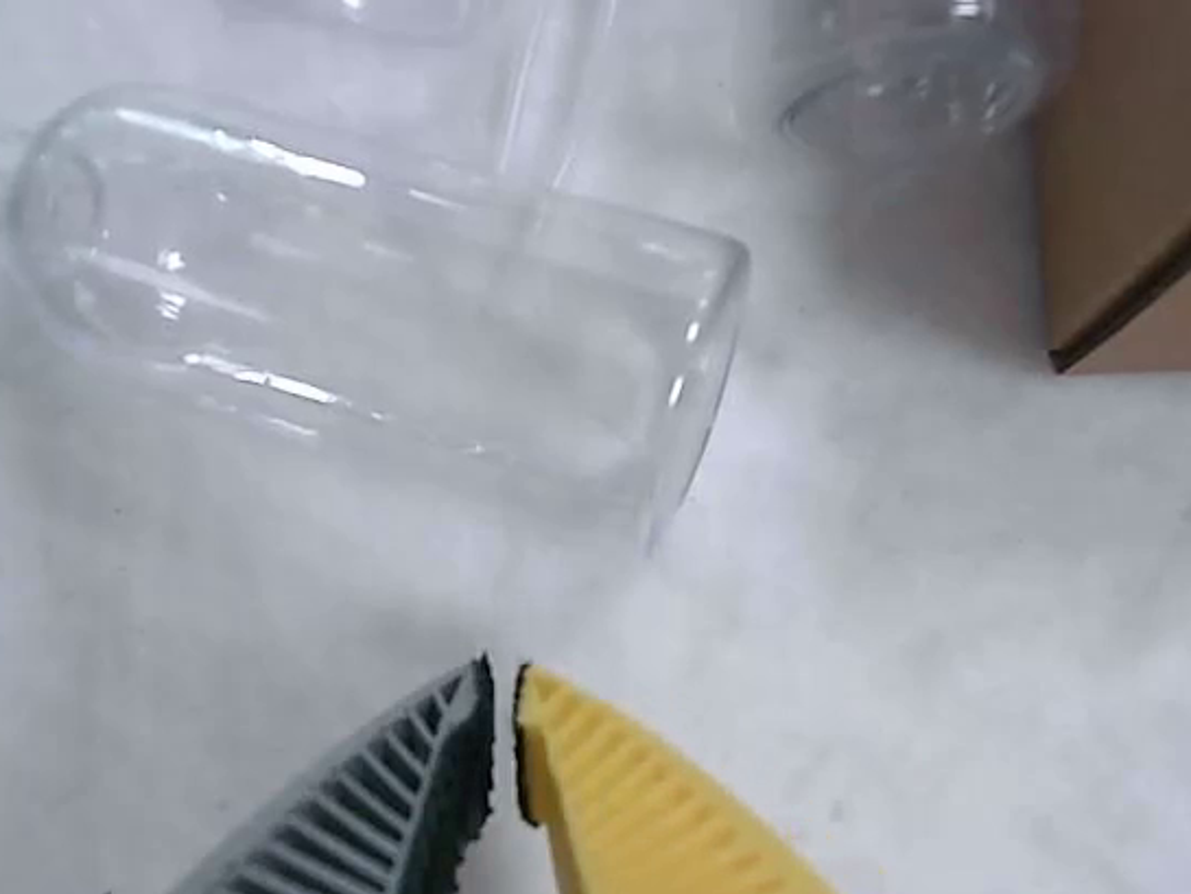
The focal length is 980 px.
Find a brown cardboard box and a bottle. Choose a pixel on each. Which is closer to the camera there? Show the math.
Brown cardboard box: at (1124, 272), depth ≈ 12.9 cm
Bottle: at (348, 293), depth ≈ 16.7 cm
Compare the depths: 12.9 < 16.7
Closer to the camera: brown cardboard box
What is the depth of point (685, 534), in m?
0.156
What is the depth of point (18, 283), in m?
0.177
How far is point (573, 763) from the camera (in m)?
0.115
